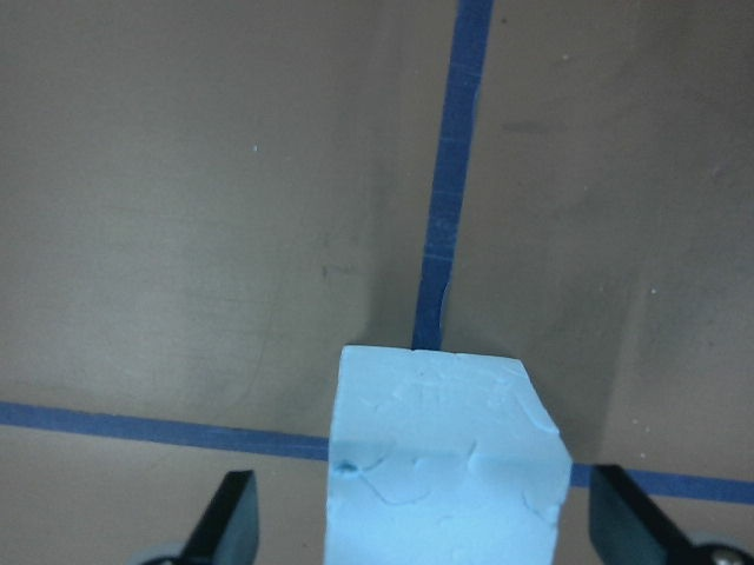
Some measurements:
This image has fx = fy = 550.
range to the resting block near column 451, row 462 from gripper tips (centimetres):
3.1
